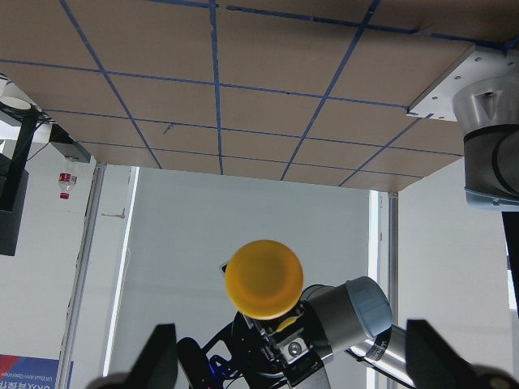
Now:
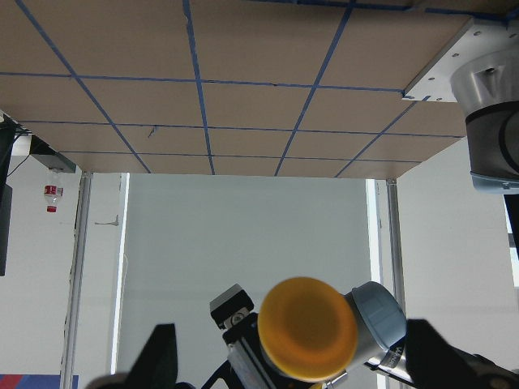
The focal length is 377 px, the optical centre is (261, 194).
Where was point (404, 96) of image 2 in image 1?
[408, 112]
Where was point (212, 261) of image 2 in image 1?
[213, 260]
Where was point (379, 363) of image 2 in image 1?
[364, 355]
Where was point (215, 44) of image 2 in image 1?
[235, 52]
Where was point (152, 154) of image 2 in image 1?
[166, 150]
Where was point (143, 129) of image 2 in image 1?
[160, 125]
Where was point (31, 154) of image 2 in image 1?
[50, 142]
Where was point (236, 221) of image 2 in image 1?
[239, 223]
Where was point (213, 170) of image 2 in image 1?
[222, 170]
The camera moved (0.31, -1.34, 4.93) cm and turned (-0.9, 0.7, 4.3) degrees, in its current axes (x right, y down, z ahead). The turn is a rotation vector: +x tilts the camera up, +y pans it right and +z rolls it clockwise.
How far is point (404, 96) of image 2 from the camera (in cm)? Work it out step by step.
Match in image 1: (408, 112)
Lens distortion: small
With the camera's turn undone = (408, 112) rotated by (0.9, -0.7, -4.3) degrees = (397, 96)
Disparity in x = 397 - 404 = -7 px, too small to triangulate
Depth by eye ≈ 80.6 cm
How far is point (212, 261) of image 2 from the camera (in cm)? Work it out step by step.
Match in image 1: (213, 260)
Lens distortion: small
With the camera's turn undone = (213, 260) rotated by (0.9, -0.7, -4.3) degrees = (213, 258)
Disparity in y = 258 - 261 = -3 px, too small to triangulate
Depth by eye ≈ 251.2 cm
